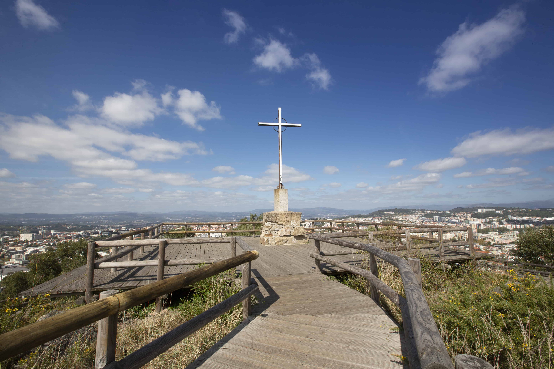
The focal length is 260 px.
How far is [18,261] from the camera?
368 inches

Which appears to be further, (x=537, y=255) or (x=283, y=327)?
(x=537, y=255)

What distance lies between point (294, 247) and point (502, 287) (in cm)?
589

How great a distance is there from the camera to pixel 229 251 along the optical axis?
8852 mm

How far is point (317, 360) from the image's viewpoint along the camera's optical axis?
2299mm

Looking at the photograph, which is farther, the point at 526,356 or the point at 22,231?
the point at 22,231

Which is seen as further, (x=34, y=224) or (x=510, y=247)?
(x=34, y=224)

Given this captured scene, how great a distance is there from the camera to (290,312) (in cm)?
348

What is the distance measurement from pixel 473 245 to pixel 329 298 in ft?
20.2

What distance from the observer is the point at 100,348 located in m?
1.69

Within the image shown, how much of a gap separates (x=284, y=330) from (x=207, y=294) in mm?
1440

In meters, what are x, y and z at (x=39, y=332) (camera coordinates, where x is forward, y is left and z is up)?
(1.11, 1.02, -0.64)

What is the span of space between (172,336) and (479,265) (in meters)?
8.34

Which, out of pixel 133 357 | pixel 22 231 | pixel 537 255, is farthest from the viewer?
pixel 22 231

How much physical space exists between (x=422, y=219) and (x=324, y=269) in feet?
61.8

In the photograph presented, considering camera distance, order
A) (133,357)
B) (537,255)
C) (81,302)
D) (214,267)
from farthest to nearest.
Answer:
(537,255)
(81,302)
(214,267)
(133,357)

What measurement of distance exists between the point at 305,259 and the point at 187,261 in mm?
3352

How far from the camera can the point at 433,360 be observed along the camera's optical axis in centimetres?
120

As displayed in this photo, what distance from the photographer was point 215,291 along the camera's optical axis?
3.94 meters

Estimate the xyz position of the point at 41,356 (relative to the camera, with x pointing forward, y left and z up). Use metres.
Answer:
(3.00, 2.73, -1.99)

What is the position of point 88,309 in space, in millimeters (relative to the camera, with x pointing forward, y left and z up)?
(1343, 978, -648)

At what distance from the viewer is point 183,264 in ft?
15.0

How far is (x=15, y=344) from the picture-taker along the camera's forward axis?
102cm
